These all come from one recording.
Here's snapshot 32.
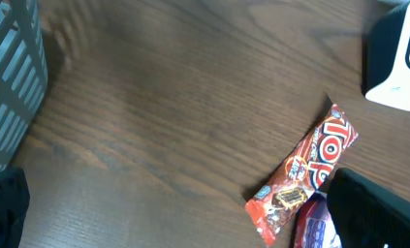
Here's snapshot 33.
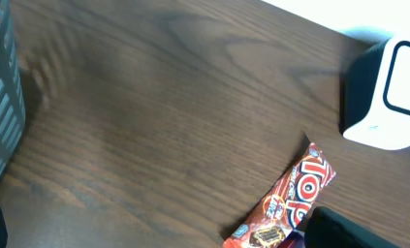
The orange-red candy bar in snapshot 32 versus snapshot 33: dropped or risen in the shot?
Risen
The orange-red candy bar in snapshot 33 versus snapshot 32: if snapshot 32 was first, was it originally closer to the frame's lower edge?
No
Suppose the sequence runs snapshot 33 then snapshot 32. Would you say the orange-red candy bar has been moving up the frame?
Yes
